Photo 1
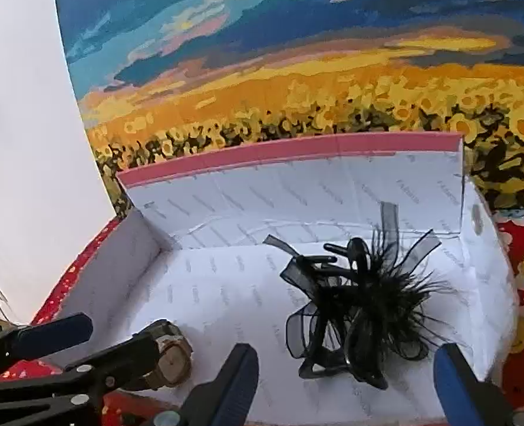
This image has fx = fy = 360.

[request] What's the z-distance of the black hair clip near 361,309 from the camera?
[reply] That's 15.8 centimetres.
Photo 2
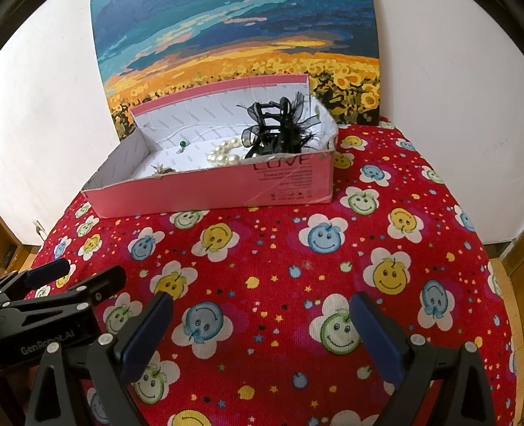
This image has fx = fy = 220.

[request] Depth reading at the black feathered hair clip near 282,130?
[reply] Looks like 21.0 centimetres.
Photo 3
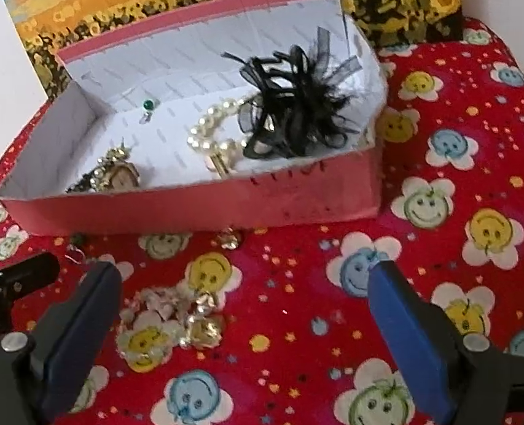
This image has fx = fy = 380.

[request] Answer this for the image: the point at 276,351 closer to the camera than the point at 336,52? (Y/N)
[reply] Y
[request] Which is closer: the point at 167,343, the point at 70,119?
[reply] Pretty sure it's the point at 167,343.
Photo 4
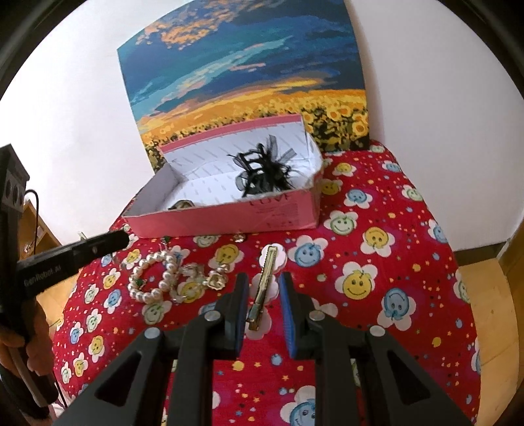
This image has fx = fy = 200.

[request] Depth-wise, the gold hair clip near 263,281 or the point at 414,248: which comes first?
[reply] It's the gold hair clip near 263,281.
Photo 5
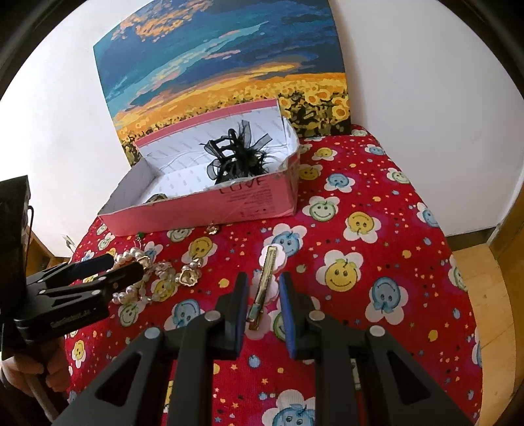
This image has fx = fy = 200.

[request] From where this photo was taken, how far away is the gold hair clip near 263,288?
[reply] 12.1 centimetres, roughly.
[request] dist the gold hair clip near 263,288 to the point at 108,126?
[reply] Roughly 57.7 centimetres.
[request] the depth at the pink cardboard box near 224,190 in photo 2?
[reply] Somewhere near 18.5 centimetres.
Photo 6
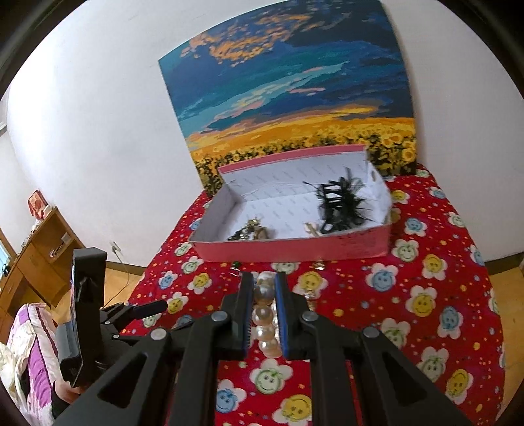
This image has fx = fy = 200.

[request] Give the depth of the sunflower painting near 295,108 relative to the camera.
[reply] Estimated at 32.7 centimetres.
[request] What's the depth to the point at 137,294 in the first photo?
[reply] Roughly 30.6 centimetres.
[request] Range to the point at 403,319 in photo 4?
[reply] Depth: 12.1 centimetres.
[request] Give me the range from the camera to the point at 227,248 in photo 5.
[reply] Its depth is about 19.8 centimetres.
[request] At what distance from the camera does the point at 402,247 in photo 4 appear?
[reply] 16.9 centimetres, roughly.
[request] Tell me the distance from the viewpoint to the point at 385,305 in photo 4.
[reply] 13.6 centimetres or so.
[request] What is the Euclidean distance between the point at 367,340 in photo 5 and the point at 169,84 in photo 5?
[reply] My estimate is 44.5 centimetres.
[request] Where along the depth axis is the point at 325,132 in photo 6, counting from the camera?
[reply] The point at 325,132 in photo 6 sits about 33.8 centimetres away.
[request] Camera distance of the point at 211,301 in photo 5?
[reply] Around 15.8 centimetres.
